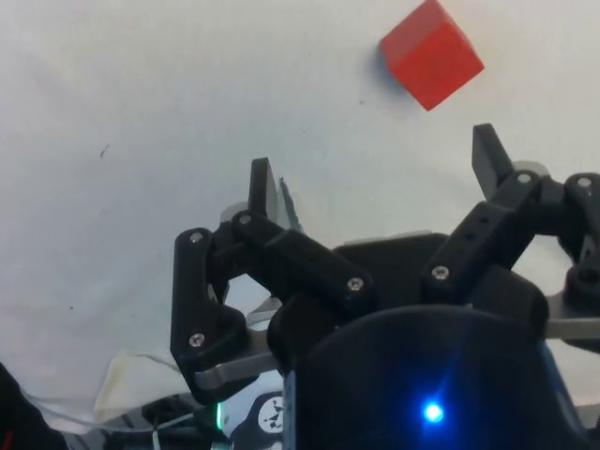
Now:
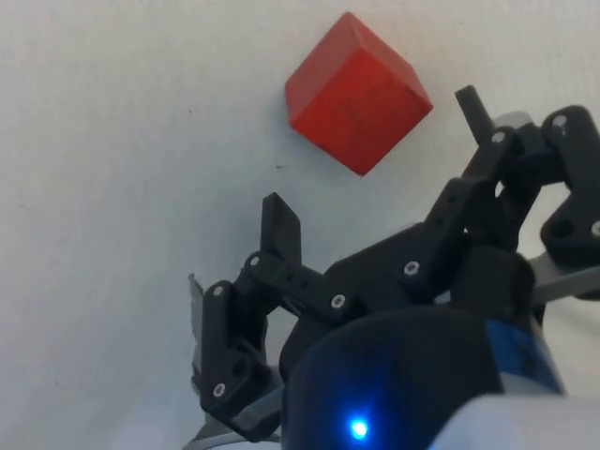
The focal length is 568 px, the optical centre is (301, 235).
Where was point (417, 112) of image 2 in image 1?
[473, 70]
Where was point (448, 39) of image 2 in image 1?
[497, 24]
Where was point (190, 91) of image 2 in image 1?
[313, 38]
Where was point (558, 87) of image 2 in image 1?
[567, 68]
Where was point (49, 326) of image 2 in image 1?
[166, 205]
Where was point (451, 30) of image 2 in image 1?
[500, 18]
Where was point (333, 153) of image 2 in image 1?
[412, 92]
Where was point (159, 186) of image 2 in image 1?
[274, 106]
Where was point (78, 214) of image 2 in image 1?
[212, 120]
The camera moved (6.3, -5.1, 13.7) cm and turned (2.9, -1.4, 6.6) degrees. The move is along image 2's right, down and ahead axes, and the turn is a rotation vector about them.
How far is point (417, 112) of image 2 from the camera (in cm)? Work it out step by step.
Same point in image 1: (473, 70)
Lens distortion: small
With the camera's turn undone = (473, 70) rotated by (-2.9, 1.4, -6.6) degrees = (467, 80)
Shift in x = 467 - 417 = 50 px
Pixels from centre = 467 - 301 = 166 px
Depth = (focal length × move right - pixels from centre × move ahead) / shift = (568 × 6.3 - 166 × 13.7) / 50 = (3578.4 - 2274.2) / 50 = 1304.2 / 50 = 26.1 cm
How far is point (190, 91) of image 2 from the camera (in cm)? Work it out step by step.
Same point in image 1: (313, 38)
Lens distortion: small
With the camera's turn undone = (313, 38) rotated by (-2.9, 1.4, -6.6) degrees = (306, 69)
Shift in x = 306 - 190 = 116 px
Pixels from centre = 306 - 301 = 5 px
Depth = (focal length × move right - pixels from centre × move ahead) / shift = (568 × 6.3 - 5 × 13.7) / 116 = (3578.4 - 68.5) / 116 = 3509.9 / 116 = 30.3 cm
